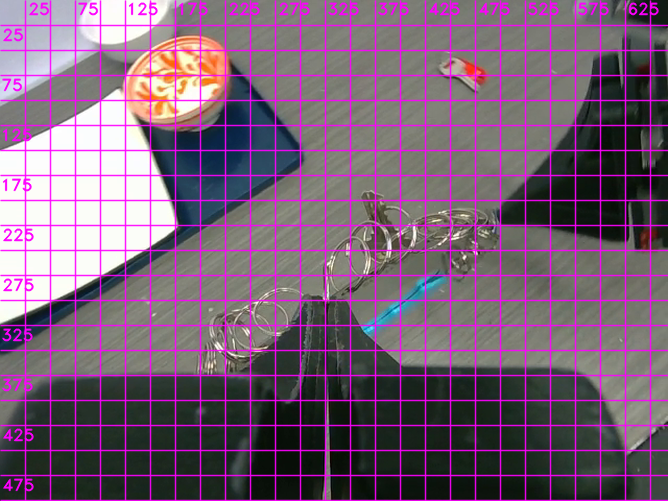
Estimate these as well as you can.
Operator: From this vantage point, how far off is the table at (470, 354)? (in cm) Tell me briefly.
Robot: Approximately 33.1 cm.
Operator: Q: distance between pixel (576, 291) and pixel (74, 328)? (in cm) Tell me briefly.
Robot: It's about 45.1 cm.
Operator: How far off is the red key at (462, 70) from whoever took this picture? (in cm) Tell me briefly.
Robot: Roughly 44.2 cm from the viewpoint.
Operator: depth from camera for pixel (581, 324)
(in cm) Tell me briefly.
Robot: 32.9 cm.
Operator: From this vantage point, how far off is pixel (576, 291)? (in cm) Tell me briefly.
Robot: The camera is 34.0 cm from pixel (576, 291).
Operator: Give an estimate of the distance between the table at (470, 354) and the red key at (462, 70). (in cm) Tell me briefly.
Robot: The distance is about 30.2 cm.
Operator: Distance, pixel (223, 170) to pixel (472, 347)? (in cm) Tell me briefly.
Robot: Looks like 29.7 cm.
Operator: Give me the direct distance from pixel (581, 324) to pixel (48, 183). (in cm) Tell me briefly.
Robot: Looks like 53.2 cm.
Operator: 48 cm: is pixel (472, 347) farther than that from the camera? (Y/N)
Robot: N
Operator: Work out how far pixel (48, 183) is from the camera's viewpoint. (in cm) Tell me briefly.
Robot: Roughly 43.1 cm.
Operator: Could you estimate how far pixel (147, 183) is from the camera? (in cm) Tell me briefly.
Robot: 41.6 cm from the camera.
